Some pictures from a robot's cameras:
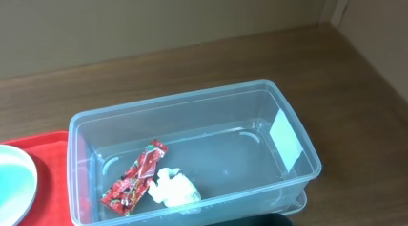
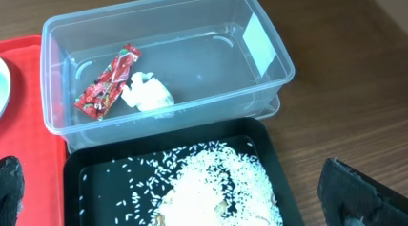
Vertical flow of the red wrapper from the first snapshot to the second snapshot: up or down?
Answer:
Up.
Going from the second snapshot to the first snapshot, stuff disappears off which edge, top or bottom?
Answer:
Bottom.
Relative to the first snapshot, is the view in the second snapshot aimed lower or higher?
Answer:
Lower.
